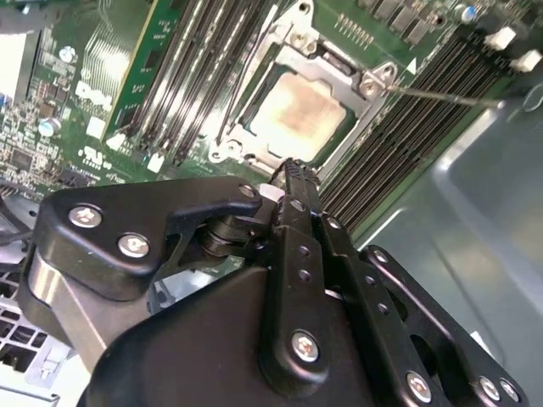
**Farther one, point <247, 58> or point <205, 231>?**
point <247, 58>

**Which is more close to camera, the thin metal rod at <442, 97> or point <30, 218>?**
thin metal rod at <442, 97>

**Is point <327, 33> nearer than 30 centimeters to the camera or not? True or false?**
true

